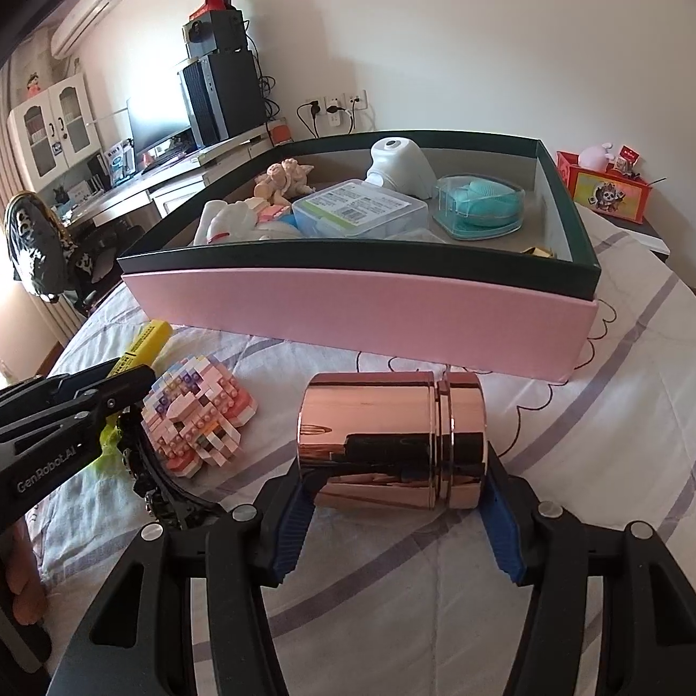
> Could you tell me the width of the shiny copper can at [380, 438]? Answer in centimetres.
5.4 centimeters
